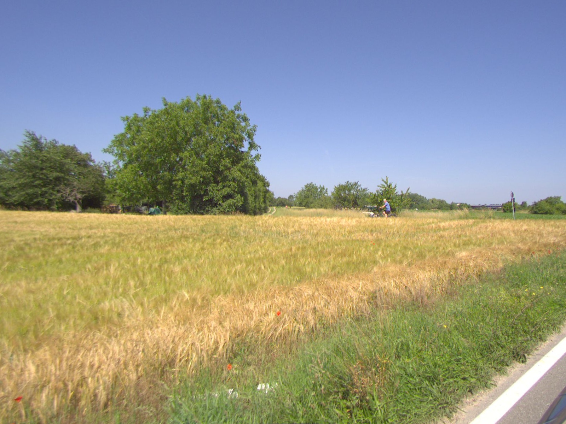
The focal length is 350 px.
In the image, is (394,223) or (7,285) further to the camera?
(394,223)

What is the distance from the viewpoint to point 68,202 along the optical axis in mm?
43660

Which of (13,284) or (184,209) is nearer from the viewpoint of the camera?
(13,284)

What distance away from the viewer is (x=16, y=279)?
25.7ft

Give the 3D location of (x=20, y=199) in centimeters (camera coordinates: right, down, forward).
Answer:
(-2825, -127, 3927)

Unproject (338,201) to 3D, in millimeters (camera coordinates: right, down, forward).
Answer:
(9343, -1768, 58999)

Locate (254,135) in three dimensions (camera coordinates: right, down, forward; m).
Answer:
(-2.57, -6.64, 31.66)

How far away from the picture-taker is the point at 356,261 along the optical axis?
29.7 ft

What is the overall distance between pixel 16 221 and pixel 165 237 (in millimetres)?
14350

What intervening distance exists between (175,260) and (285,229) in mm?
7773

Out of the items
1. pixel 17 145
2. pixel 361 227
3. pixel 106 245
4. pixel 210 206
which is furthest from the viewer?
pixel 17 145

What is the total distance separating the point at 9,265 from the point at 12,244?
11.8ft

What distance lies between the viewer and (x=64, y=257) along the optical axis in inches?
397

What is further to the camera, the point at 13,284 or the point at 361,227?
the point at 361,227

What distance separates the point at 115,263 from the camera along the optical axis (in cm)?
923

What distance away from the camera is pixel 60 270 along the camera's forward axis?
28.4 ft

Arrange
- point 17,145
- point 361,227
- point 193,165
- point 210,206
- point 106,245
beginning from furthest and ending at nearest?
point 17,145, point 210,206, point 193,165, point 361,227, point 106,245

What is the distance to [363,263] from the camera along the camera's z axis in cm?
841

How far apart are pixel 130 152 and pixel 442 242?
80.5 feet

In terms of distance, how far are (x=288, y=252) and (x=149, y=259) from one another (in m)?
4.05

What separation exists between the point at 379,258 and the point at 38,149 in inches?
1692

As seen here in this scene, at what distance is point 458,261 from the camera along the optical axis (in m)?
7.55

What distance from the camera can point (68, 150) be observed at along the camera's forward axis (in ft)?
159
